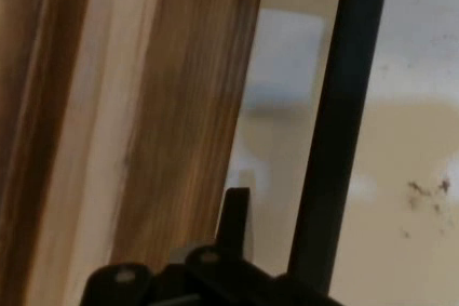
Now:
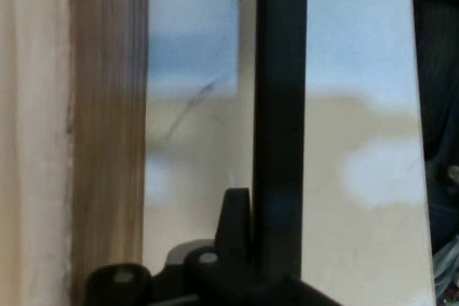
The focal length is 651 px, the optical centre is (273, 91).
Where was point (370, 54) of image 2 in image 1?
out of view
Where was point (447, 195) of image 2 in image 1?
out of view
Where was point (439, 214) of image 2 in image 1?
out of view
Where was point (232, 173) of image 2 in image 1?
out of view
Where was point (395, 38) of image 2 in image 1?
out of view
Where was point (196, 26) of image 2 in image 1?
out of view
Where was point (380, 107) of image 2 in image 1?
out of view
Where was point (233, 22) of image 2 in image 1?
out of view
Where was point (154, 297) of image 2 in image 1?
on the gripper
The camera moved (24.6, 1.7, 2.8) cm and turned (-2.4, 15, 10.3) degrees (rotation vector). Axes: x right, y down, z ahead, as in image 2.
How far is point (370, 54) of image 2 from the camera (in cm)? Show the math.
In image 1: out of view, so can't triangulate
Depth by eye: about 26.4 cm
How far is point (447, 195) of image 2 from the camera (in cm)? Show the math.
In image 1: out of view, so can't triangulate
Depth by eye: about 61.8 cm
